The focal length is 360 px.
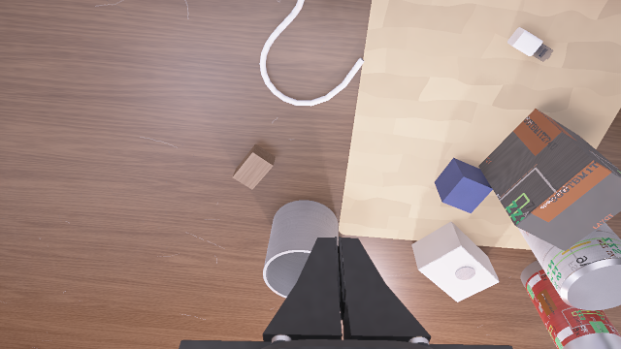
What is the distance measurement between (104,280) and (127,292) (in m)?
0.04

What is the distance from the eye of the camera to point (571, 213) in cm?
30.6

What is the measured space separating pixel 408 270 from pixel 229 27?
37.8 cm

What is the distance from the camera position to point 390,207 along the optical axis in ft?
1.43

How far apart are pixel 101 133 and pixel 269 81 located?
0.20 meters

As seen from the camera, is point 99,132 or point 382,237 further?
point 382,237

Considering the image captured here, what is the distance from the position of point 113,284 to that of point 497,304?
571mm

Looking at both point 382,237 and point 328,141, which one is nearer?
point 328,141

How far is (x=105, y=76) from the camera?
36.0 centimetres

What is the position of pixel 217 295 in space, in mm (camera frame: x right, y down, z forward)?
(-140, 183, 549)

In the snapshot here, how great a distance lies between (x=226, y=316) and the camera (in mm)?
579

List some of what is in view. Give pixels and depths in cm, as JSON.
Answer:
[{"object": "mug", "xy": [295, 236], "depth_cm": 38.7}, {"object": "plug", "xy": [530, 45], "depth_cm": 31.2}, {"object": "block", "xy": [254, 167], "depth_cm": 39.2}, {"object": "box", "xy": [553, 181], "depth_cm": 30.1}, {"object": "can", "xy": [583, 269], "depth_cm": 32.9}, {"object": "coin", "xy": [465, 272], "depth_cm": 43.0}]

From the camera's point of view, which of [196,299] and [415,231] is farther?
[196,299]

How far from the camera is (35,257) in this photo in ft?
1.71

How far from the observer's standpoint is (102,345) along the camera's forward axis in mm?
646

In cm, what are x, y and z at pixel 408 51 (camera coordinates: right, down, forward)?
(8.9, -11.2, 33.2)

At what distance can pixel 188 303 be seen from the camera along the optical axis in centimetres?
56.5

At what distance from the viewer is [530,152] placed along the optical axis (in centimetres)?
33.8
